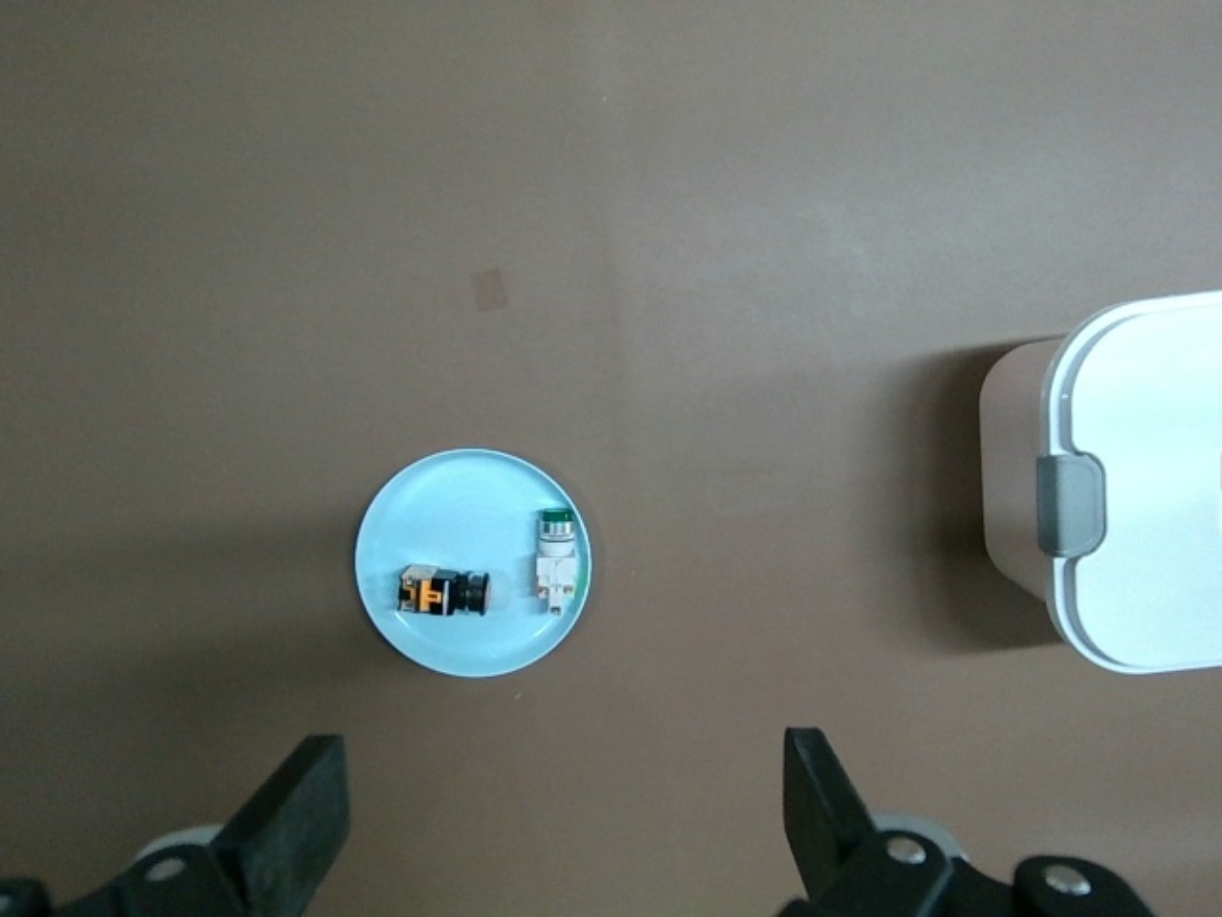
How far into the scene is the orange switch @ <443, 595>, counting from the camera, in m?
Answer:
Estimated at 0.570 m.
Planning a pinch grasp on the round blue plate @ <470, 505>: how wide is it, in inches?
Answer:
The round blue plate @ <470, 505>: about 7.4 in.
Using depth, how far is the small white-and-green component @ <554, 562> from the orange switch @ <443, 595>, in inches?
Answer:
Just about 3.5 in.
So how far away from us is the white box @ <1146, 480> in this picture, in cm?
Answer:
Roughly 45.5 cm.
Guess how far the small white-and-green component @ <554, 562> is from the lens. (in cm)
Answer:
Depth: 56.8 cm.
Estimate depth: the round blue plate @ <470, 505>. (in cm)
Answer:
About 58.9 cm.
